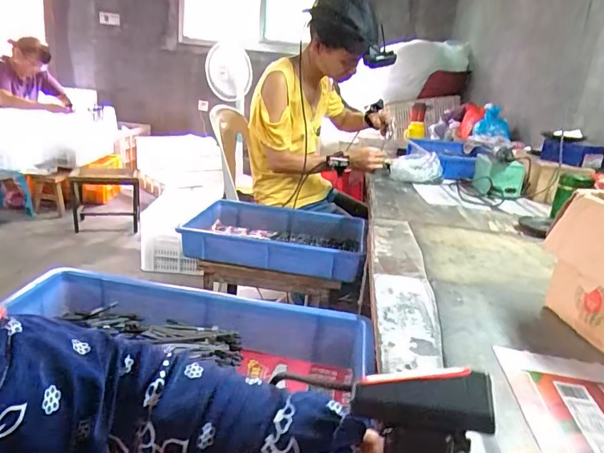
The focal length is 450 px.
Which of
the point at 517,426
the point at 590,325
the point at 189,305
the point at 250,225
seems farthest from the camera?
the point at 250,225

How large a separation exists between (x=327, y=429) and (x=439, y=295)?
38.0 cm

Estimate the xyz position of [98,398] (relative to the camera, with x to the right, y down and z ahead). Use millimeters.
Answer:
(-111, 94, 245)

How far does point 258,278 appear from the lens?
102.1 cm

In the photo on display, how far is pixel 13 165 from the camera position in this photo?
2.261m

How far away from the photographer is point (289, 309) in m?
0.580

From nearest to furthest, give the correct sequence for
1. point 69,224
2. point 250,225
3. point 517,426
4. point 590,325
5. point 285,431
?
1. point 285,431
2. point 517,426
3. point 590,325
4. point 250,225
5. point 69,224

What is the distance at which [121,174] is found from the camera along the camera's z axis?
2.476 m

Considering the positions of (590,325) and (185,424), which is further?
(590,325)

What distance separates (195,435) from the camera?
0.248 metres

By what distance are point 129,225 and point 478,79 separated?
2.072m

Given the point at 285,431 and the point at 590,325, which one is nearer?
the point at 285,431

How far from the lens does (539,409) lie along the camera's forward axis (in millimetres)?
392

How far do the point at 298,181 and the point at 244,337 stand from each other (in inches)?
32.38

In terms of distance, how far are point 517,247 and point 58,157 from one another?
2.374 m

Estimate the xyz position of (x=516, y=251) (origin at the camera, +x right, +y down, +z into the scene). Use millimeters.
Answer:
(383, 44, 801)

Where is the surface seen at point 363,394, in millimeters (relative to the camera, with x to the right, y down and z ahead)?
(31, 85, 228)

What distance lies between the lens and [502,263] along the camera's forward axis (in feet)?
2.422

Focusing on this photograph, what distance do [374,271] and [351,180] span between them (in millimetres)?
1429

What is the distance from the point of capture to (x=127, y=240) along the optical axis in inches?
89.73

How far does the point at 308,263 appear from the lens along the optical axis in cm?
99.3

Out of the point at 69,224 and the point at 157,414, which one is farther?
the point at 69,224

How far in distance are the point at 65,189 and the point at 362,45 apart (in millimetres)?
2047
